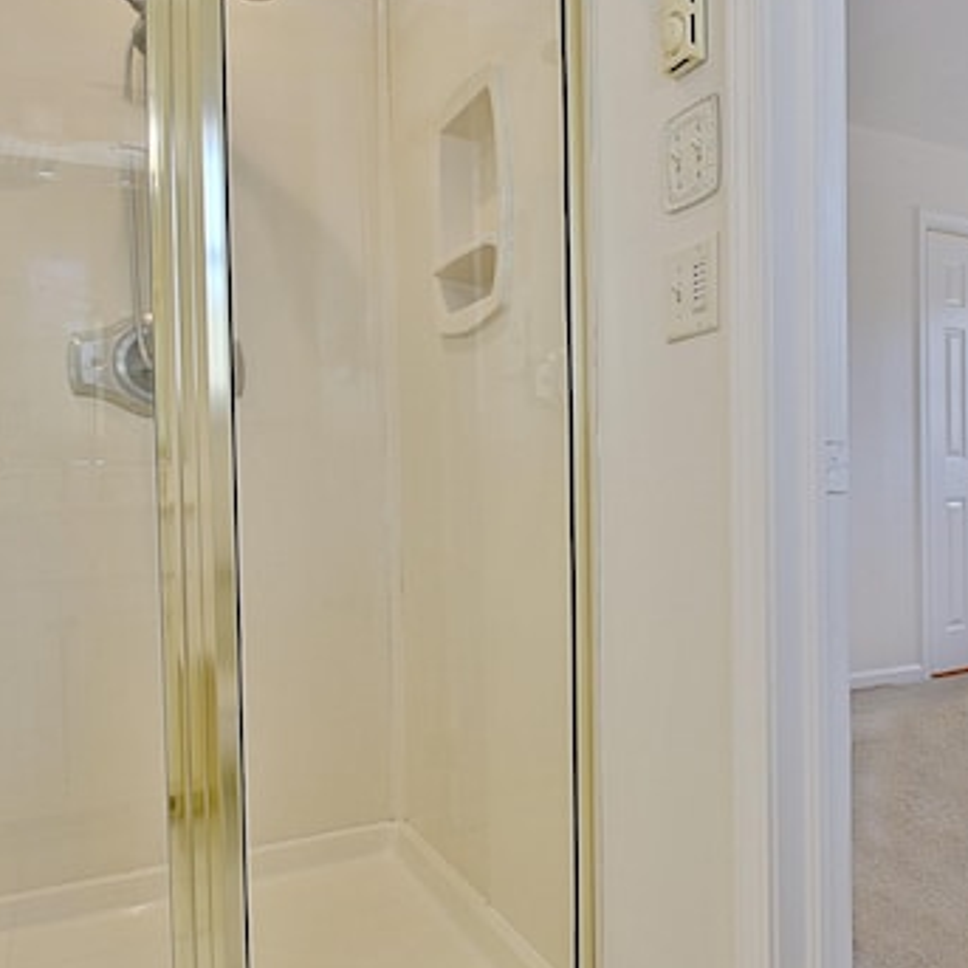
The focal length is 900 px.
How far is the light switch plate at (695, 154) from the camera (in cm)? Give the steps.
Opposite edges: (692, 103), (692, 206)
Actual size ≈ 13.6 cm
Size in the image = 206 - 103 = 103 px
Distance = focal length · actual size / size in the image = 900 · 13.6 / 103 = 118.8 cm
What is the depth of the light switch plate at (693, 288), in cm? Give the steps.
Opposite edges: (695, 241), (695, 337)
Actual size ≈ 12.8 cm
Size in the image = 337 - 241 = 96 px
Distance = focal length · actual size / size in the image = 900 · 12.8 / 96 = 120.0 cm
